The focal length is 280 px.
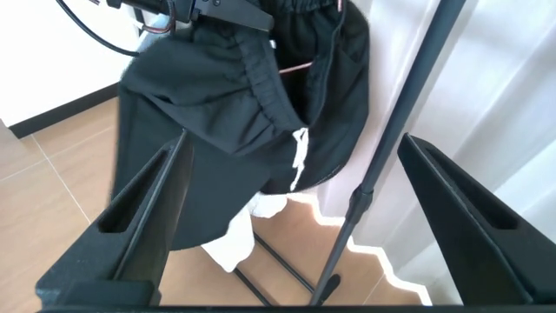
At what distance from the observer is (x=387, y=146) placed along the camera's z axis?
36.6cm

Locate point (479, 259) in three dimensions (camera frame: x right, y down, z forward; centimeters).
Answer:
(6.9, 3.4, 9.3)

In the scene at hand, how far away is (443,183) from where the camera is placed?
113mm

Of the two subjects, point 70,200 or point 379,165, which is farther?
point 70,200

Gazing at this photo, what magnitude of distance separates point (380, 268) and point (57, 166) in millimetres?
1759

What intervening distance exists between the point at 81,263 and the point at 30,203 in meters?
1.73

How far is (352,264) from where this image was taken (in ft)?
4.01

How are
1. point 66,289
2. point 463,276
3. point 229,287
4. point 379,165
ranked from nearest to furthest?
point 66,289
point 463,276
point 379,165
point 229,287

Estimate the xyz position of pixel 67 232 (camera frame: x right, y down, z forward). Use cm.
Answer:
(-96.4, 34.4, 126.4)

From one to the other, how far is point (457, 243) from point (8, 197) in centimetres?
188.6

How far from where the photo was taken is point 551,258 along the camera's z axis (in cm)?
8.3

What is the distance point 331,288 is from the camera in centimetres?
114.0

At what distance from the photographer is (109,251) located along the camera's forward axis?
7.9cm

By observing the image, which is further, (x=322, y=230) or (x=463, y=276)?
(x=322, y=230)

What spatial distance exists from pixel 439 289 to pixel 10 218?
74.76 inches

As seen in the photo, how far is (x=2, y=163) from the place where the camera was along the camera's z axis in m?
1.50

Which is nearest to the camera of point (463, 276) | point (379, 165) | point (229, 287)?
point (463, 276)

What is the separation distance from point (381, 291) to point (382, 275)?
7.3cm

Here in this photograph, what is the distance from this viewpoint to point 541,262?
8.2 centimetres

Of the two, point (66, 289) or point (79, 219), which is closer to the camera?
point (66, 289)

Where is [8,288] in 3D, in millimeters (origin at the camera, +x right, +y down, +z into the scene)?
(-1062, 516, 1084)

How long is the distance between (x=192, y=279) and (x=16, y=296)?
67.1cm

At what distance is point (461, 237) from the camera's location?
4.02 inches
